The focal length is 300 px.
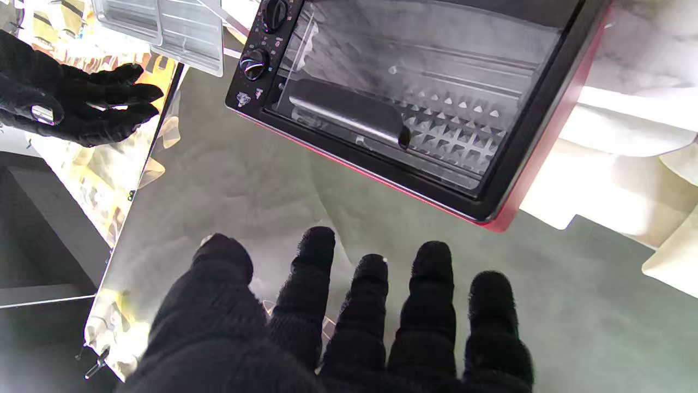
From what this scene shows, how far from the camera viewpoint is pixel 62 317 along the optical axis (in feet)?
9.228

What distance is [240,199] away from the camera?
32.93 inches

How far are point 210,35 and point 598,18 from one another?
43.5 centimetres

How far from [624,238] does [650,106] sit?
252 millimetres

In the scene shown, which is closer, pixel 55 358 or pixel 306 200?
pixel 306 200

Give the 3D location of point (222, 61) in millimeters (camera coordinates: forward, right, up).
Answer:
(413, -168, 204)

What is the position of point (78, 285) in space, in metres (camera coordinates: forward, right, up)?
(3.063, -2.749, -0.792)

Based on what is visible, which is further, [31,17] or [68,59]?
[31,17]

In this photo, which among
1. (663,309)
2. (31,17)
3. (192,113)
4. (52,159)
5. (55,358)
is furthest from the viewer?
(55,358)

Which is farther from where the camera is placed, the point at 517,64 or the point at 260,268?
the point at 260,268

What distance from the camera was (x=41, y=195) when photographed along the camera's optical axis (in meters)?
3.766

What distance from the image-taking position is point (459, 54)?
0.792ft

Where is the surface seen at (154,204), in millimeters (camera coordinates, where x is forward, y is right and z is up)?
(950, -604, 15)

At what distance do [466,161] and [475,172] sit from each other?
0.47 inches

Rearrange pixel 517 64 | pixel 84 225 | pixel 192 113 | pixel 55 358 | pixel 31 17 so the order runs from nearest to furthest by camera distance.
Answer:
pixel 517 64
pixel 192 113
pixel 31 17
pixel 55 358
pixel 84 225

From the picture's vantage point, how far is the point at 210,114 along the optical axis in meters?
0.889

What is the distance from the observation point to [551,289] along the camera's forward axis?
537mm

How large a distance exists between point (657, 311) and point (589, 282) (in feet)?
0.304

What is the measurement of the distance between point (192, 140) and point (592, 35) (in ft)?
3.148

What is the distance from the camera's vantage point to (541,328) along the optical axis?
54.5cm

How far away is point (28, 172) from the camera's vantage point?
395.9cm

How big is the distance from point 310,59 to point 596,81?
1.046ft

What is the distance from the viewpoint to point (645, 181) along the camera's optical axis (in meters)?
0.461
